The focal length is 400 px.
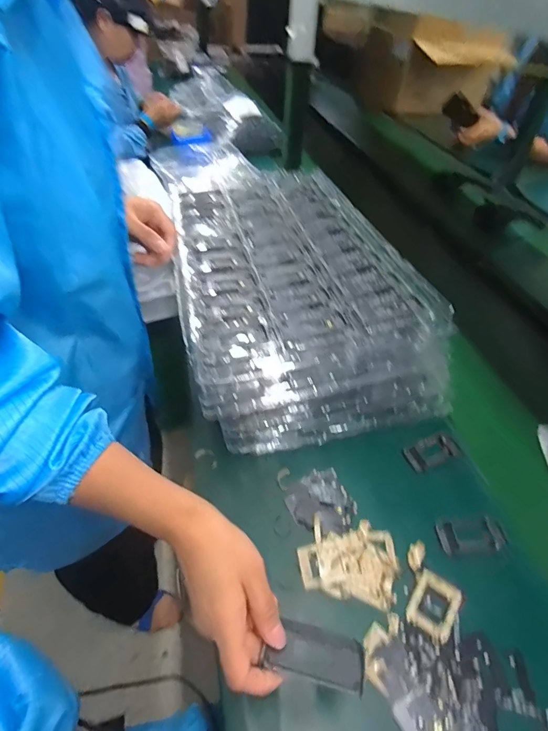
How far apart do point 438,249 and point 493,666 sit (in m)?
1.069

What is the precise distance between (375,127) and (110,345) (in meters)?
1.924

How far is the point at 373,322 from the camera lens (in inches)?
18.50

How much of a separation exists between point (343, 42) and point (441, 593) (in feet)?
8.202

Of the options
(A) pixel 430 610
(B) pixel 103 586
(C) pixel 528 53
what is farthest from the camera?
(C) pixel 528 53

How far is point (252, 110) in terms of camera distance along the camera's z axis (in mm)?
1219

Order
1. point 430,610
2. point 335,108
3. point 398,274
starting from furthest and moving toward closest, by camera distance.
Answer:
1. point 335,108
2. point 398,274
3. point 430,610

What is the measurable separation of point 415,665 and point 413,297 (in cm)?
38.0

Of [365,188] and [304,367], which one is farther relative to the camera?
[365,188]

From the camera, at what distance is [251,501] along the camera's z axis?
48.8 centimetres

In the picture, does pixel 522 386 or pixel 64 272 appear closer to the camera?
pixel 64 272

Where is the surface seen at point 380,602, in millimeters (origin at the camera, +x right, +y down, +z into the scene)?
(107, 239, 404)

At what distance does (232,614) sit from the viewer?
284mm

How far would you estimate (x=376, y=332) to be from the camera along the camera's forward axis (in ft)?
1.504

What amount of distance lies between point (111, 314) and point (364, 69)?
2.130m

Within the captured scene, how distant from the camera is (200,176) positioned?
1.151 m

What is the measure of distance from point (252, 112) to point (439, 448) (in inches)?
45.31

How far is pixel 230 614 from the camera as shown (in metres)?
0.283

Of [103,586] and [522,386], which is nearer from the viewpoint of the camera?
[103,586]

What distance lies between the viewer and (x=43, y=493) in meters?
0.282

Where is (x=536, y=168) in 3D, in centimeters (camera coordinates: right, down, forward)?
(97.3, -73.0, 148.4)

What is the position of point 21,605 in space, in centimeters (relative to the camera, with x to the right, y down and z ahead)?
(-64.3, 61.0, 101.9)

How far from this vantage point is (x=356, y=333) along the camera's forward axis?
46.0 centimetres
